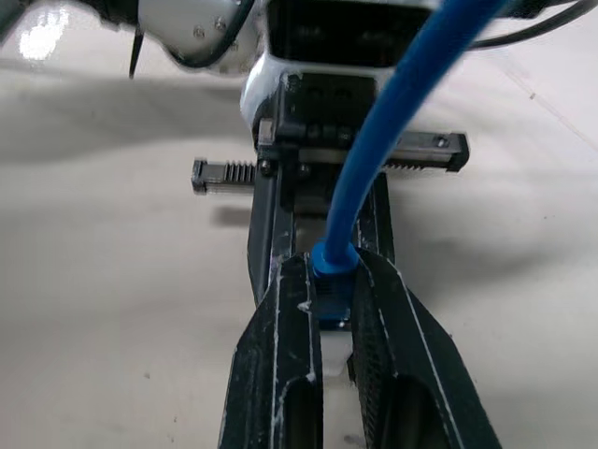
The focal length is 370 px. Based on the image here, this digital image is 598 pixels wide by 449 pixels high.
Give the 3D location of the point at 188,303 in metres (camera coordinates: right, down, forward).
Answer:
(-0.038, 0.028, 0.131)

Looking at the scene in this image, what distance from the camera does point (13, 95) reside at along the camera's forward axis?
0.211m

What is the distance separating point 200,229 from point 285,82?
6.9 centimetres

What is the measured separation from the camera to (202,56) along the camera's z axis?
18.9cm

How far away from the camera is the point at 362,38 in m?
0.106

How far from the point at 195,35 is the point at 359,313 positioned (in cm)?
16.5

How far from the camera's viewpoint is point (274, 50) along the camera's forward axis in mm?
113

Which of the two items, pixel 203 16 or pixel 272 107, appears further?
pixel 203 16

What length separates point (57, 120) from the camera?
7.85 inches

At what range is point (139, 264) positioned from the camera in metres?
0.142

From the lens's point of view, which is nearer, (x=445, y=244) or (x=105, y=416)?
(x=105, y=416)

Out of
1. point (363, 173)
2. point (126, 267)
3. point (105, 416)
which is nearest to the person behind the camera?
point (363, 173)

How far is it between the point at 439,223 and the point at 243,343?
124mm

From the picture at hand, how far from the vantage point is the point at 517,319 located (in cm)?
13.8

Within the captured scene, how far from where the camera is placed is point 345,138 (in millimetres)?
111

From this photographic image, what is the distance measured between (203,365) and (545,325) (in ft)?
0.412

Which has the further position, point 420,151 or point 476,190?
point 476,190

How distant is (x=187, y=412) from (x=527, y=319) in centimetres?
12.6

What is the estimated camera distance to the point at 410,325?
65 millimetres

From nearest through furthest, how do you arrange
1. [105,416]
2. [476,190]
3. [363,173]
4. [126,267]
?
[363,173], [105,416], [126,267], [476,190]

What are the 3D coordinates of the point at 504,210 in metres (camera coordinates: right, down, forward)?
(0.100, -0.007, 0.174)

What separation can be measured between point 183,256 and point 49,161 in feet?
0.310

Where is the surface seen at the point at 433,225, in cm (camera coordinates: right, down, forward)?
(6.1, 0.1, 16.2)
